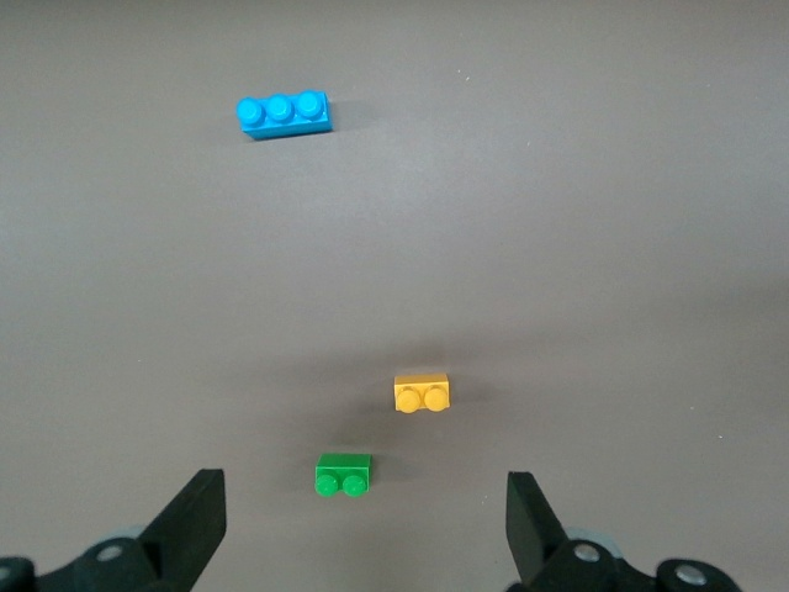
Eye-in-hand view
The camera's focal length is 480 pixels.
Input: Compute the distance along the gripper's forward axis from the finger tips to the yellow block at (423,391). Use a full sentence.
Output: Counting only the direction the gripper points, the yellow block at (423,391) is ahead of the jaw tips by 38.7 centimeters.
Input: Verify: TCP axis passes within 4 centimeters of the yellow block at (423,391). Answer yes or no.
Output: no
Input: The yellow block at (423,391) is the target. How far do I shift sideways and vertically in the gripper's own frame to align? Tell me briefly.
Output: Go 3.9 centimeters right and 7.7 centimeters down.
